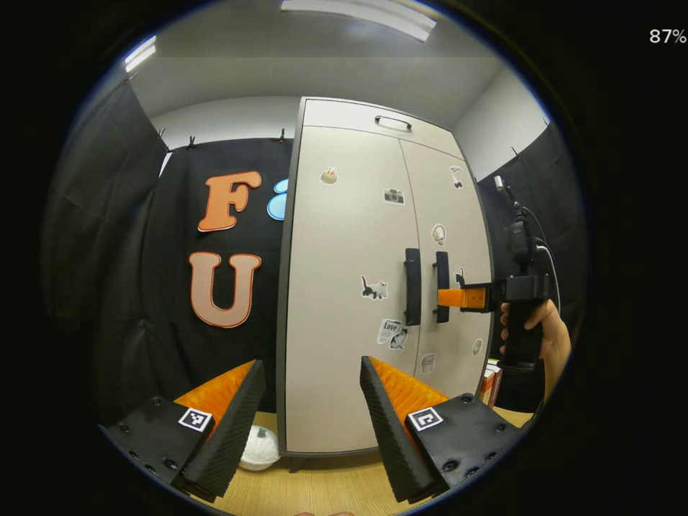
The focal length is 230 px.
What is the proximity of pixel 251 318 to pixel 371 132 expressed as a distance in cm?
88.2

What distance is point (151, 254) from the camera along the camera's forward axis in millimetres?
813

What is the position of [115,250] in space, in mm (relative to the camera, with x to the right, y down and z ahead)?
(-993, -45, 624)

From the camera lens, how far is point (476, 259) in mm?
498

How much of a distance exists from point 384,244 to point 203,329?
0.86 m

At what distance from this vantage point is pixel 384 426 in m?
0.07

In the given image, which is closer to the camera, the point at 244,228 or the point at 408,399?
the point at 408,399

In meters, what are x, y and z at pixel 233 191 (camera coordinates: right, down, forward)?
(-0.524, -0.372, 0.975)

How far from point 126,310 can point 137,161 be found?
2.823ft

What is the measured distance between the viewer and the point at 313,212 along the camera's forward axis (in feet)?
1.41

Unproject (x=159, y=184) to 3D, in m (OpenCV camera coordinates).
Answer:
(-1.011, -0.485, 0.905)

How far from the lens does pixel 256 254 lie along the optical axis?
36.51 inches

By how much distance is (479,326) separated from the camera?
0.46 m

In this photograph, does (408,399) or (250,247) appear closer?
(408,399)

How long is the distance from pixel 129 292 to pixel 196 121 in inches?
80.07

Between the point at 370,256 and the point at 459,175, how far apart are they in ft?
1.35

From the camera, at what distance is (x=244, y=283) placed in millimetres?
877

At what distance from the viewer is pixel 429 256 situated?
461 millimetres

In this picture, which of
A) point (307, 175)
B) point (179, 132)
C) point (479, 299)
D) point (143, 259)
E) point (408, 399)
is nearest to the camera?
point (408, 399)

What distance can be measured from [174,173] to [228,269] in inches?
29.98

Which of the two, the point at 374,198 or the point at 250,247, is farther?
the point at 250,247

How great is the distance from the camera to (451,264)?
47.3cm

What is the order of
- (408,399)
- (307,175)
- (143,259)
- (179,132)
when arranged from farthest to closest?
(179,132) > (143,259) > (307,175) > (408,399)
